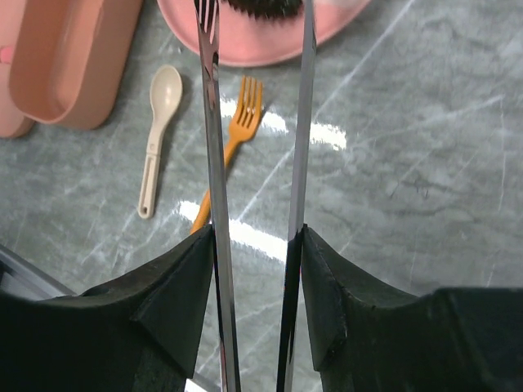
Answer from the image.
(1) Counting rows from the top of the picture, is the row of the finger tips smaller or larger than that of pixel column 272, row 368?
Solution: smaller
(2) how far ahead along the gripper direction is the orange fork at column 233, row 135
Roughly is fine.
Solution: 12 cm
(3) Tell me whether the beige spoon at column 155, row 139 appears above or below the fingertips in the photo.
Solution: above
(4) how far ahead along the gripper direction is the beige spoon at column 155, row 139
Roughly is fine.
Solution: 13 cm
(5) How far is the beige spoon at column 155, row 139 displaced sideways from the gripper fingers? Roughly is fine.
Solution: left: 9 cm
